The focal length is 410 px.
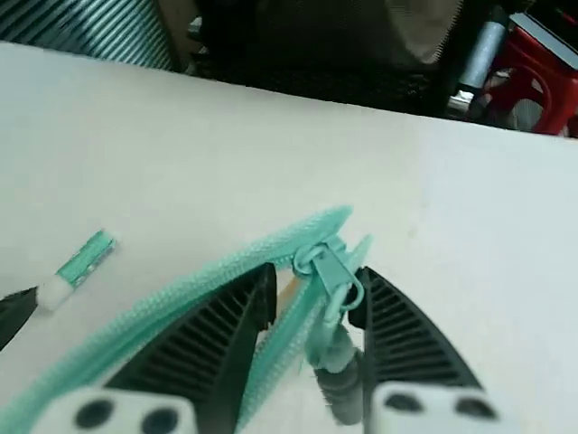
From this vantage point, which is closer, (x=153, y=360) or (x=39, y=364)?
(x=153, y=360)

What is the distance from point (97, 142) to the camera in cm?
37.9

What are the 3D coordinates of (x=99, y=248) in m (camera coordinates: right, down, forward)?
(-0.155, 0.024, 0.317)

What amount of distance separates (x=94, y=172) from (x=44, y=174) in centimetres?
4.3

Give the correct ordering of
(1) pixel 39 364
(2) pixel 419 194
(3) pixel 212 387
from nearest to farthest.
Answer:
1. (3) pixel 212 387
2. (1) pixel 39 364
3. (2) pixel 419 194

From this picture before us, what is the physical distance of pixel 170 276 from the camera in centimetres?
31.5

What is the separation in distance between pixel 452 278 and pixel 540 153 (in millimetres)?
162

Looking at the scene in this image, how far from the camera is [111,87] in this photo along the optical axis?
41.2 centimetres

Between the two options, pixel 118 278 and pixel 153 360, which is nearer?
pixel 153 360

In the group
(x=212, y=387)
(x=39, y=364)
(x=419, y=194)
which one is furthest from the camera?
(x=419, y=194)

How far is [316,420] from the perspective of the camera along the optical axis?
0.268 m

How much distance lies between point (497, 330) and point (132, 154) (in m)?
0.337

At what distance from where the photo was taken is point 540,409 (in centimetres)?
27.4

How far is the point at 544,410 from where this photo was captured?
0.274 m

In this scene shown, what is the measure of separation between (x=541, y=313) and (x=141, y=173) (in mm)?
345

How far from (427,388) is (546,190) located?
34.6cm

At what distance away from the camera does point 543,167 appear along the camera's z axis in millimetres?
373

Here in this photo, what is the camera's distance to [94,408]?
0.075 metres

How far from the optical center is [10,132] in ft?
1.253

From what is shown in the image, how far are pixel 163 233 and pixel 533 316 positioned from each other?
0.965ft

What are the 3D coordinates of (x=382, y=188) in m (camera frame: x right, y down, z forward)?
(0.074, -0.026, 0.360)

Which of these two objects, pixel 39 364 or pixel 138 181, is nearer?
pixel 39 364

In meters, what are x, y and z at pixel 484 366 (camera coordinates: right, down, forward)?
(0.130, 0.105, 0.288)
